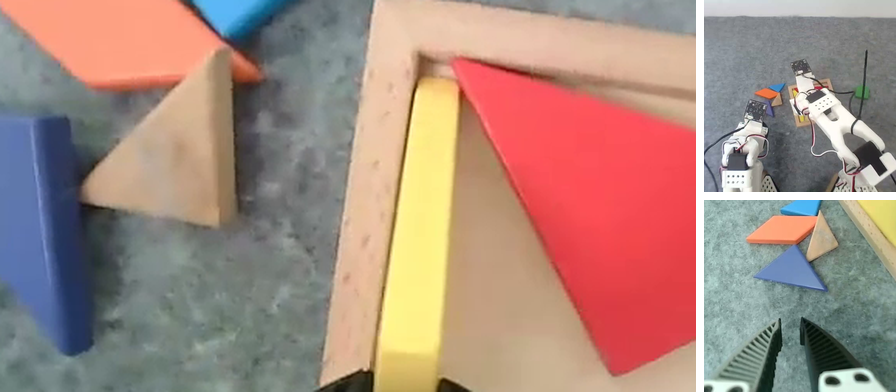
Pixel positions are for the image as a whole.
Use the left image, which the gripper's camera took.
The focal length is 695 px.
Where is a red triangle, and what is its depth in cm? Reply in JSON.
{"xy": [663, 225], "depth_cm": 13.2}
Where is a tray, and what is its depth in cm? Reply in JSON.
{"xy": [633, 45], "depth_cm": 13.1}
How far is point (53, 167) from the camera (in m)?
0.139
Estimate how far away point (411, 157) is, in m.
0.133
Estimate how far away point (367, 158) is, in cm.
13.9
